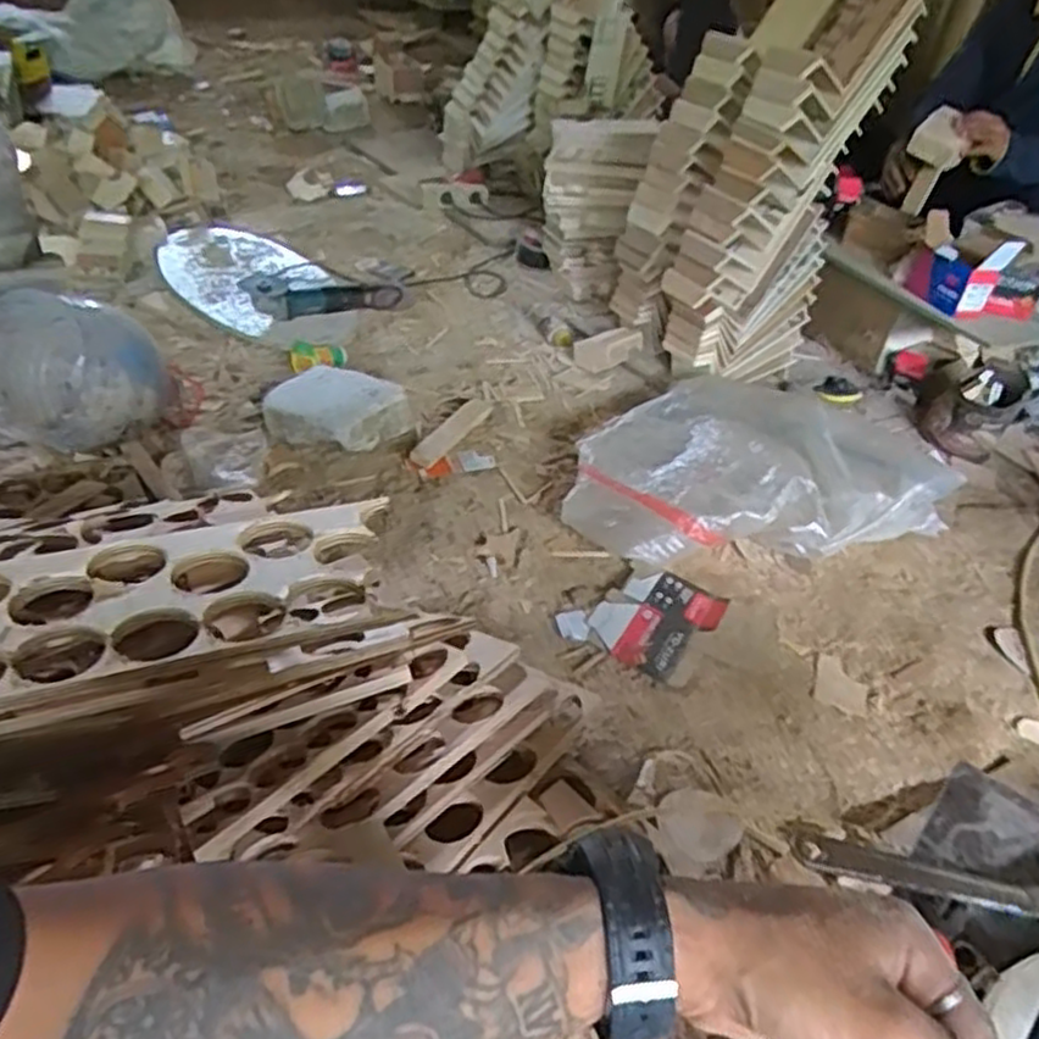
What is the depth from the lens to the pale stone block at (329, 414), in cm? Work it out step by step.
Edges: (262, 400), (415, 419)
Real size across the line of sight ≈ 27.0 cm
Apparent size = sqrt((415 - 262)^2 + (419 - 400)^2) = 154 px
Focal length ≈ 840 px
Distance = focal length * real size / apparent size = 840 * 27.0 / 154 = 147.3 cm
